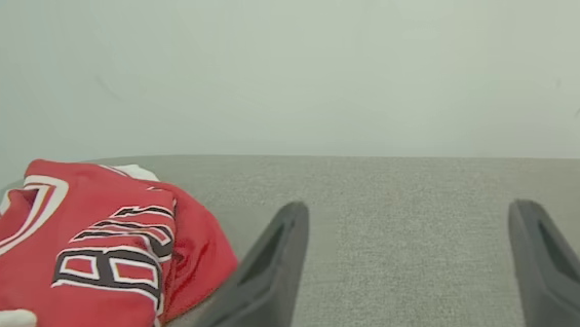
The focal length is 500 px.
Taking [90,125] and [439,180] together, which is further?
[90,125]

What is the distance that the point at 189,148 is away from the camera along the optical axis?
696mm

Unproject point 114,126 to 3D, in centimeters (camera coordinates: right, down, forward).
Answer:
(-21.8, -4.4, 70.0)

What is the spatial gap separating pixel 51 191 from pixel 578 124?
0.585m

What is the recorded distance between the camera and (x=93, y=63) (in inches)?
26.52

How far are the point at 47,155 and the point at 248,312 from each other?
722mm

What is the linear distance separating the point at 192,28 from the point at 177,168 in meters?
0.220

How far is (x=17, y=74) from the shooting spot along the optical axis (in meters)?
0.695

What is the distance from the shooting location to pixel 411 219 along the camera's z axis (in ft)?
1.143

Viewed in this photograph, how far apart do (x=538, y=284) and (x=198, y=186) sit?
37.8 centimetres

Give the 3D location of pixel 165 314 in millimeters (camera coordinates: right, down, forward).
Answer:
(-64, 81, 276)

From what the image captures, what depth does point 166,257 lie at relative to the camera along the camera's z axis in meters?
0.280

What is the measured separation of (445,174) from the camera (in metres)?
0.423

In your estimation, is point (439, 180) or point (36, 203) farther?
point (439, 180)

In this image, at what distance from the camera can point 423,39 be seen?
0.593 m

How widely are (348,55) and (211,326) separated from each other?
1.862 ft

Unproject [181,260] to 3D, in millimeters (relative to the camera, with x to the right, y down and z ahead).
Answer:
(-59, 56, 295)

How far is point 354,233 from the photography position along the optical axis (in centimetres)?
33.7

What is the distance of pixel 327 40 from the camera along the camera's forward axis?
2.014ft

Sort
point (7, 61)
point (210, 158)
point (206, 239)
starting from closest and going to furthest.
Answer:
point (206, 239), point (210, 158), point (7, 61)

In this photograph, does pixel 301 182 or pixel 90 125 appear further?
pixel 90 125

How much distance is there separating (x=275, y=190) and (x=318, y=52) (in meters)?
0.263

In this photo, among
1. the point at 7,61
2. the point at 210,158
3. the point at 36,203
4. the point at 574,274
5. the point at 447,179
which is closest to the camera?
the point at 574,274
